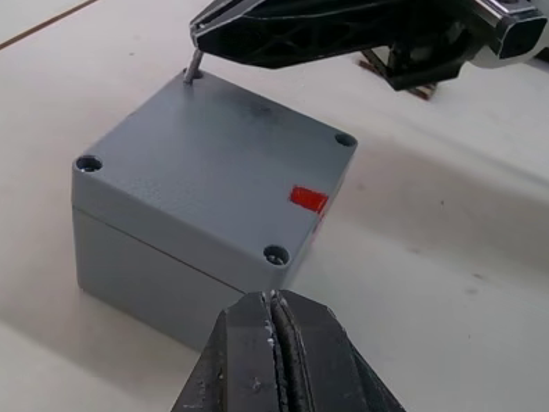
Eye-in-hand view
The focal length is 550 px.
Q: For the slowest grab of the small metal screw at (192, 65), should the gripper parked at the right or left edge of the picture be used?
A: Right
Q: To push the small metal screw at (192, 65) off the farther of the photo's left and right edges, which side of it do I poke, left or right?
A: Left
